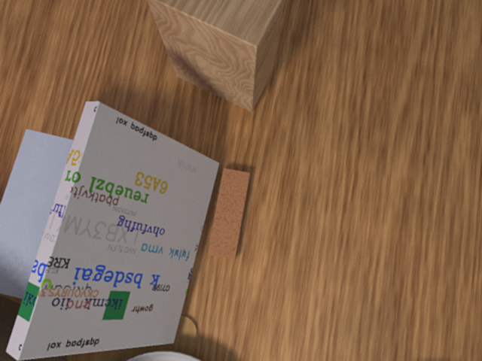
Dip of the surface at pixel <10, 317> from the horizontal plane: 90°
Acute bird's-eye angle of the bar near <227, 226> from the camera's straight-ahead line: 11°
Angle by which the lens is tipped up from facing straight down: 9°
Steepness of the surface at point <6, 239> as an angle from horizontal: 0°
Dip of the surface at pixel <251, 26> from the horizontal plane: 0°
